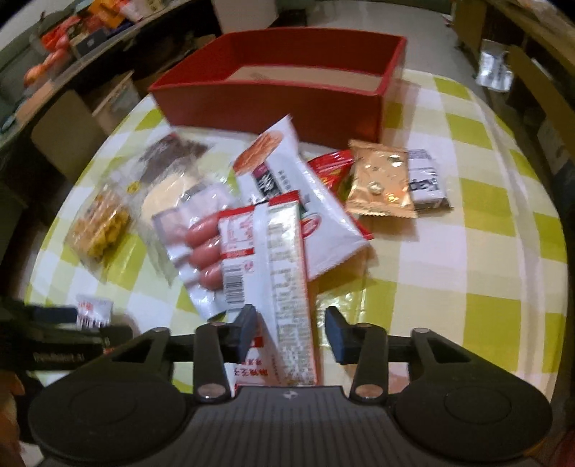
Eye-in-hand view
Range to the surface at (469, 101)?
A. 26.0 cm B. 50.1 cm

A.

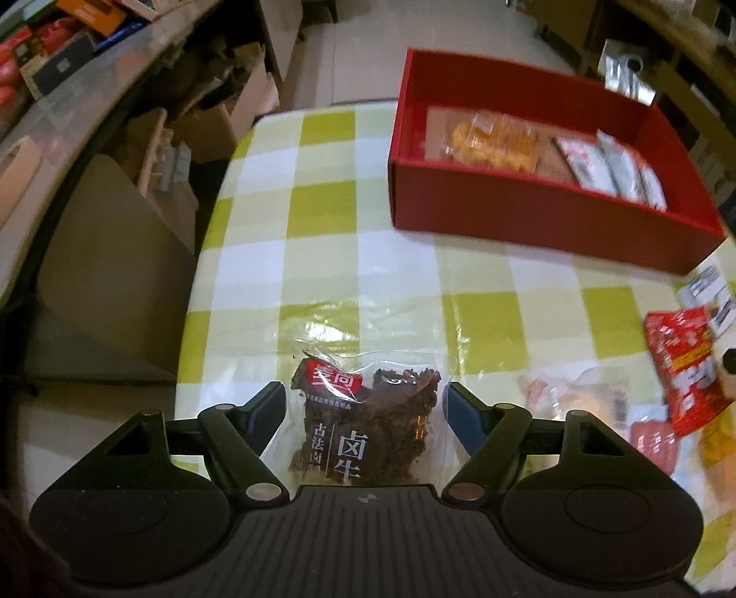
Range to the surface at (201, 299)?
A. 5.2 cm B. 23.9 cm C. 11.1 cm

B.

